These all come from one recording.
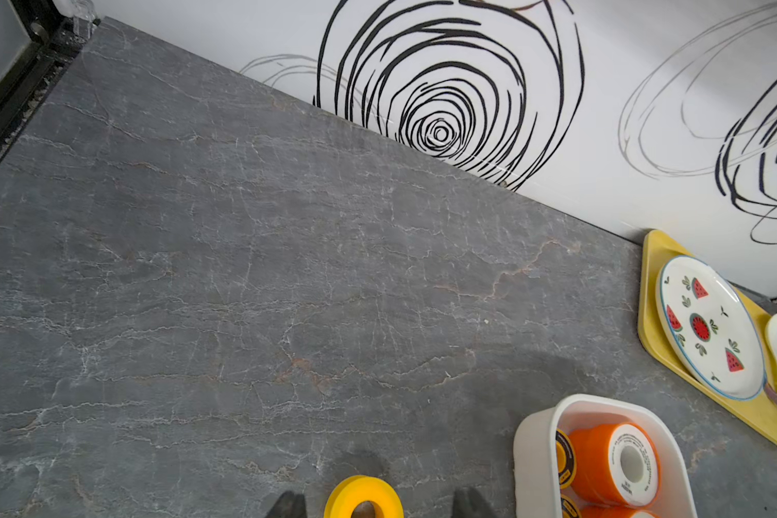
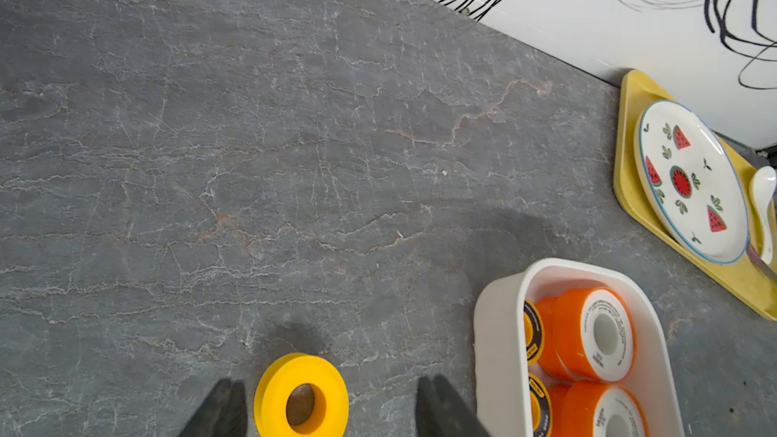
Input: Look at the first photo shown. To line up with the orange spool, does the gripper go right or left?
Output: right
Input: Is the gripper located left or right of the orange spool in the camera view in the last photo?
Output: left
